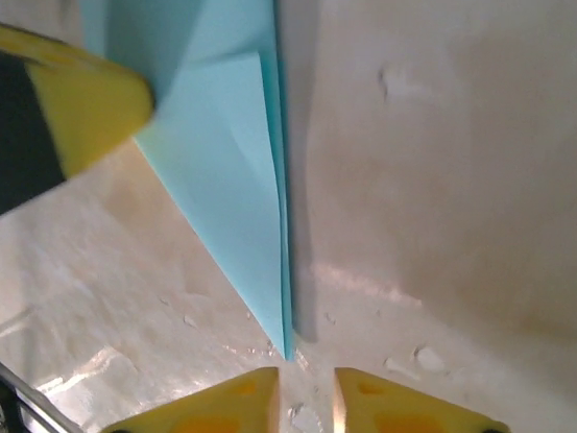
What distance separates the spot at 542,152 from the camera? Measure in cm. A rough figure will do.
8 cm
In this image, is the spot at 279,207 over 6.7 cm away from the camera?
yes
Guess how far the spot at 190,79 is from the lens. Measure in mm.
140 mm
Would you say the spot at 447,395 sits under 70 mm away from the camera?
no
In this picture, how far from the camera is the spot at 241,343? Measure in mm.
154 mm
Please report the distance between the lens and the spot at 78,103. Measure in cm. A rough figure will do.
13 cm
